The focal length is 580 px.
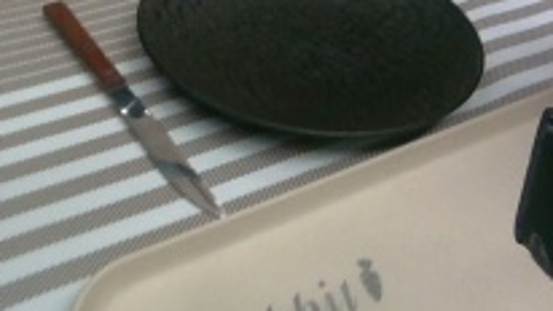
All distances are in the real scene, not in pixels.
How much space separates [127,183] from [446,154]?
0.165 m

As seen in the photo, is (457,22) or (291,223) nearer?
(291,223)

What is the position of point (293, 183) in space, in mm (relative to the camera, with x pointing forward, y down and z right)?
(297, 14, 7)

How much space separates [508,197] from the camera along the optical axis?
0.308 m

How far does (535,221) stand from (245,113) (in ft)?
0.690

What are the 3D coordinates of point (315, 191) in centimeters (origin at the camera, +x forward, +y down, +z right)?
(27.9, 1.6, 1.7)

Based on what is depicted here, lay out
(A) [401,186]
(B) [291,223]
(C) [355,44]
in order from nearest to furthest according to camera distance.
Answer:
(B) [291,223]
(A) [401,186]
(C) [355,44]

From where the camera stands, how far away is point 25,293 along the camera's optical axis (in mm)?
232

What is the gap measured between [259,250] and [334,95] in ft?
0.369

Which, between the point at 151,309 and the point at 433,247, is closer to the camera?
the point at 151,309

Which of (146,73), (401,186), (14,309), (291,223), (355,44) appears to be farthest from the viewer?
(355,44)

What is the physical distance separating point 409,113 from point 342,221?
0.243 ft

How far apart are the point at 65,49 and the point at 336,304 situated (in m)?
0.224

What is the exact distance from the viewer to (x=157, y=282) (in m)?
0.243

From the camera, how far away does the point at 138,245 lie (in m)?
0.258

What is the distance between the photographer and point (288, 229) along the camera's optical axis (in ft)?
0.896

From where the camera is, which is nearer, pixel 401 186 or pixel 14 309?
pixel 14 309

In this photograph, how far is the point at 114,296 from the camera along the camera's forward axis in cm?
23.3

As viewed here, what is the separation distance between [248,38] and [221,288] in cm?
17.5

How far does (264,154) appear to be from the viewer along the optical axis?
1.012 ft

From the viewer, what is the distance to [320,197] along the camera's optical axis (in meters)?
0.282

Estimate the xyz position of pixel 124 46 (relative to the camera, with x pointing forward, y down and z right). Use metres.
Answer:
(0.358, -0.069, -0.097)

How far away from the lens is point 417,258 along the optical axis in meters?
0.273
